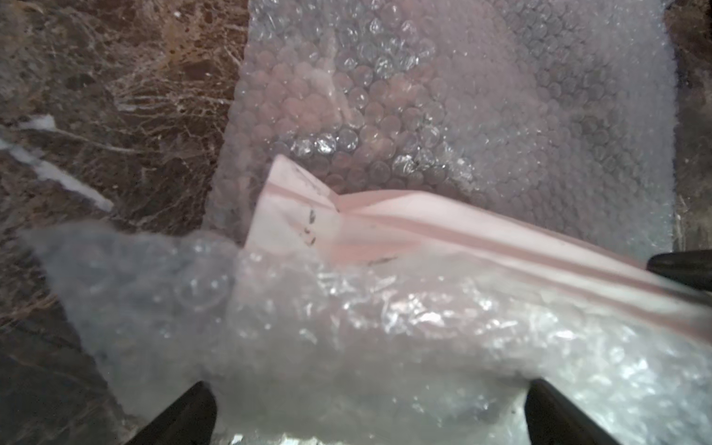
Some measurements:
camera range to the surface at (658,339): 3.8 inches
the surface at (617,295) depth: 4.0 inches
the surface at (467,10) z-depth: 7.4 inches
distance from camera to the surface at (511,190): 7.3 inches
camera proximity the surface at (501,404) vs the surface at (47,285): The surface at (501,404)
direct distance the surface at (38,256)–the surface at (467,10): 9.6 inches
the surface at (38,256) depth estimate: 5.1 inches
line length the surface at (511,190) to the surface at (501,404): 4.9 inches
